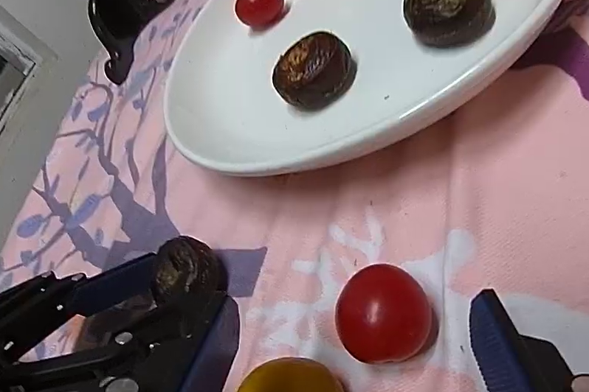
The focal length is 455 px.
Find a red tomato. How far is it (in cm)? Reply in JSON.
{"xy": [384, 312], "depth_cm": 13.0}
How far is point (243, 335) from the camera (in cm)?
18.2
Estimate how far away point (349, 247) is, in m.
0.177
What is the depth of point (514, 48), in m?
0.142
